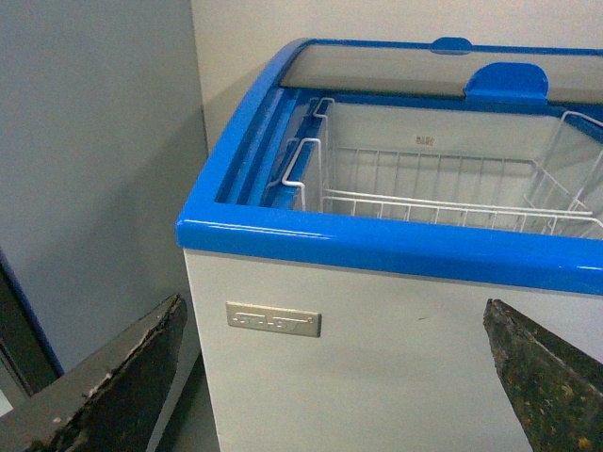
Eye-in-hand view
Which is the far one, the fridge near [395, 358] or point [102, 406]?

The fridge near [395, 358].

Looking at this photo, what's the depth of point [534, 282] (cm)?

Roughly 22.9 centimetres.

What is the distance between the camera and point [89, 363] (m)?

Roughly 0.071 metres.

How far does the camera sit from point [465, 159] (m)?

Roughly 0.722 metres.

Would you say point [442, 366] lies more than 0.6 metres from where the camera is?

No.

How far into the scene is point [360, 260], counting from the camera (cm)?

Roughly 24.0 centimetres.

